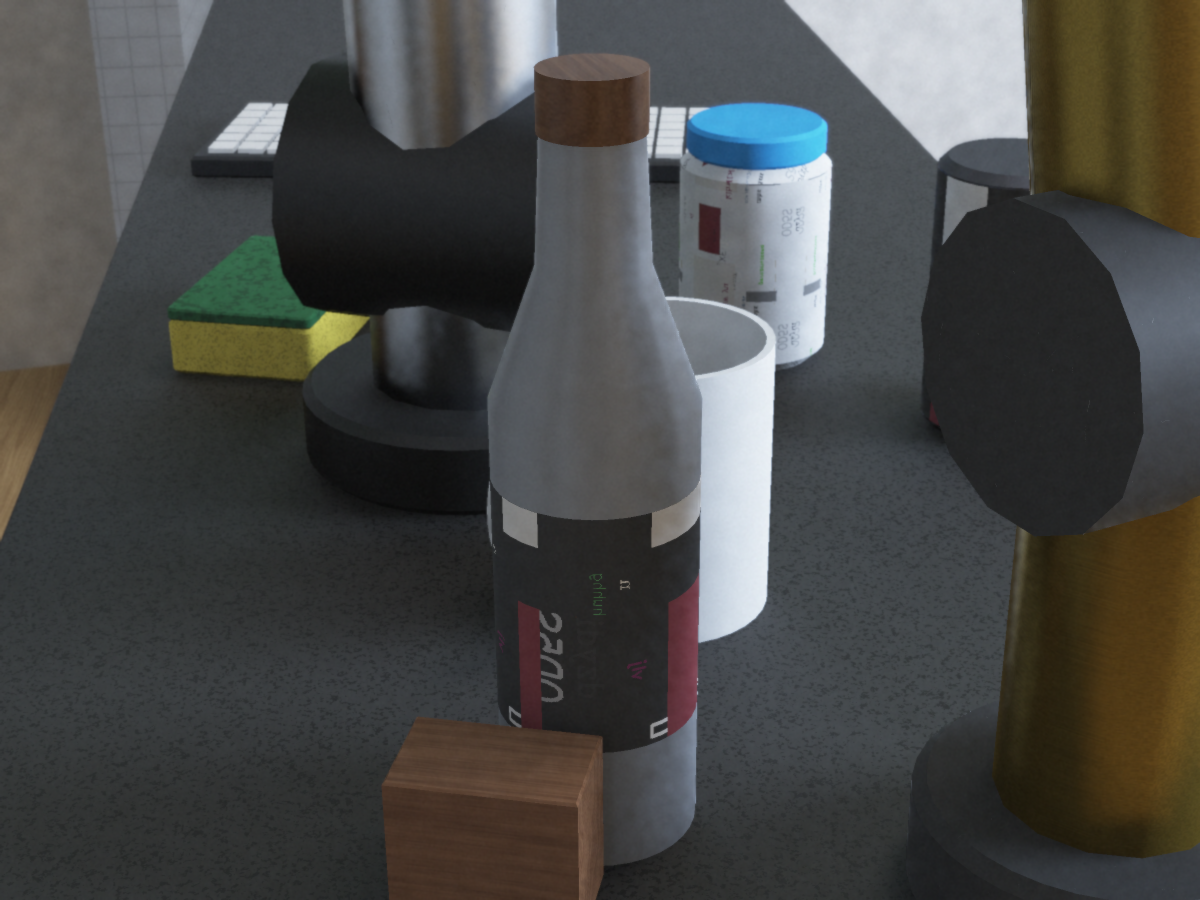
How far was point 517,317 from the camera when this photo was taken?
0.51 m

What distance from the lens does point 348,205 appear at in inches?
28.78

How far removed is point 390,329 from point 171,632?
0.528 ft

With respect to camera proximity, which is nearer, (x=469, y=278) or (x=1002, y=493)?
(x=1002, y=493)

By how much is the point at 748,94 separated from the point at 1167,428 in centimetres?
98.4

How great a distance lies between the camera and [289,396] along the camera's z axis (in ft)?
2.86

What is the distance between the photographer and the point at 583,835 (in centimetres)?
50.9

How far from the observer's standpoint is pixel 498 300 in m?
0.73

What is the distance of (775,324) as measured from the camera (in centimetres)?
87.8

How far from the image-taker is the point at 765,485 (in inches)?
26.23

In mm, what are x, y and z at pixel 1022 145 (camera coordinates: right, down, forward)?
(182, -131, 805)

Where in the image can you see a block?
[494,813]

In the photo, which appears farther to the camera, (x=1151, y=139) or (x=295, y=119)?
(x=295, y=119)

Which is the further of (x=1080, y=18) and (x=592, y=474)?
(x=592, y=474)

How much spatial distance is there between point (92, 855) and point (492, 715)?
0.14 m

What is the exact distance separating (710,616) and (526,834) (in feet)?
0.58

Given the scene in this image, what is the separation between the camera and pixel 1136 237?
427 millimetres

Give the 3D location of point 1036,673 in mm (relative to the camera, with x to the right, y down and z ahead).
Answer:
(115, 59, 494)

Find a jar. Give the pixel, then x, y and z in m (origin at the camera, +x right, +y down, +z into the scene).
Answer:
(758,219), at (0.073, -0.105, 0.855)
